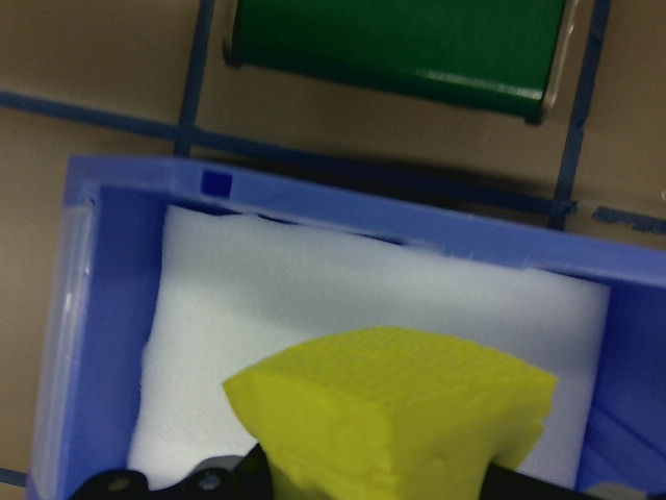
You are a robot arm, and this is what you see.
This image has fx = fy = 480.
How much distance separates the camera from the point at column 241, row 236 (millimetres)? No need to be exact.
About 286 mm
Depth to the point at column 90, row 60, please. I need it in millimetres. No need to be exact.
About 308 mm
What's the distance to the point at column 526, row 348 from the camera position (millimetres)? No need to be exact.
About 285 mm
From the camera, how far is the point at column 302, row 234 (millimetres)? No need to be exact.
About 287 mm
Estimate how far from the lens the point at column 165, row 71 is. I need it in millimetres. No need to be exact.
About 307 mm
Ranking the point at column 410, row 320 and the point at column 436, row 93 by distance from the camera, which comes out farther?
The point at column 410, row 320
